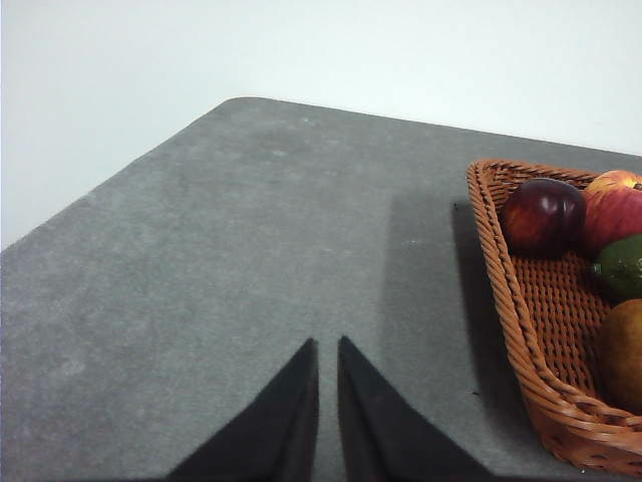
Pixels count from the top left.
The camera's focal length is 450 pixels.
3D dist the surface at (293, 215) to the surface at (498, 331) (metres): 0.20
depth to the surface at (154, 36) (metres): 0.70
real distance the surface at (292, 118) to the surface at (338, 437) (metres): 0.53
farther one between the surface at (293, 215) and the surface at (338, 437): surface at (293, 215)
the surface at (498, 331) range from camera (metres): 0.31
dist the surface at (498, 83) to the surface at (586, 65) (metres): 0.12
